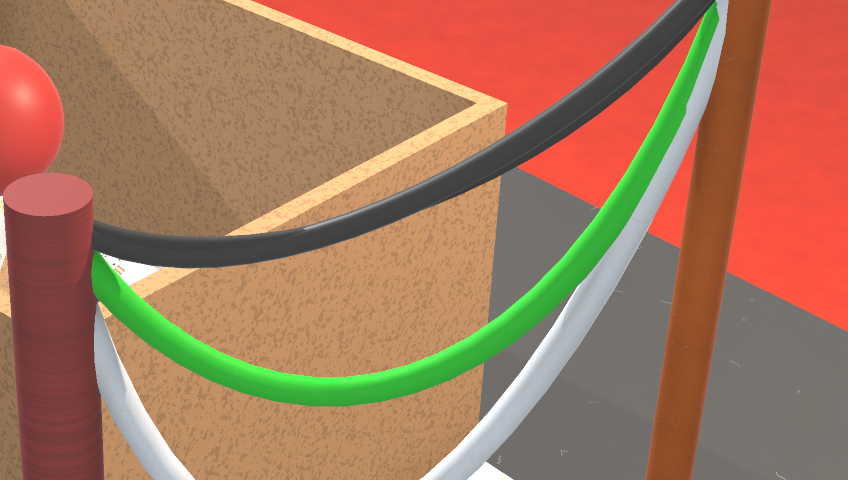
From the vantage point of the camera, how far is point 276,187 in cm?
105.0

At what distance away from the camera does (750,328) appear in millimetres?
1167

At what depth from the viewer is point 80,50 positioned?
111.8 cm

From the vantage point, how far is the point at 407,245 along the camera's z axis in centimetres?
90.4

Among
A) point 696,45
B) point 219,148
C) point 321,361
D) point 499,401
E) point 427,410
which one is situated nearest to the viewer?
point 696,45

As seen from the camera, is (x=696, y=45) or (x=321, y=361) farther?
(x=321, y=361)

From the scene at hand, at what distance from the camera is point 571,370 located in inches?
43.91

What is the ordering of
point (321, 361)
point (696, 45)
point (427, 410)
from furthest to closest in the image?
point (427, 410) → point (321, 361) → point (696, 45)

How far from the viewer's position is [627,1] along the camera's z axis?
364.2 centimetres

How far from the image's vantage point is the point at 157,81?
3.552 feet

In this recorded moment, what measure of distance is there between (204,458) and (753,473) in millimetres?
354

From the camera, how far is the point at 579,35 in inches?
137.30

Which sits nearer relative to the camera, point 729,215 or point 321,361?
point 729,215

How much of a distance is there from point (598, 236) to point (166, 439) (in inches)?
11.36

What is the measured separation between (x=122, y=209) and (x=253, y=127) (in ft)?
0.49

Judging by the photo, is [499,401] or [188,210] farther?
[188,210]

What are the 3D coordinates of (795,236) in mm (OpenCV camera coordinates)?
(584, -5, 2877)

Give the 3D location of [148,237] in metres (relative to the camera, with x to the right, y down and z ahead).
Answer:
(-0.087, -0.001, 0.578)

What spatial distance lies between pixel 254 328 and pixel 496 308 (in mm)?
365

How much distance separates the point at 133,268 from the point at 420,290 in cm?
14.5

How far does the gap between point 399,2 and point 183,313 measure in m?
2.84

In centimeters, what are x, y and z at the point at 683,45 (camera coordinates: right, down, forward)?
(49.3, -36.9, 347.6)

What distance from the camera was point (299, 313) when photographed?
85.0cm
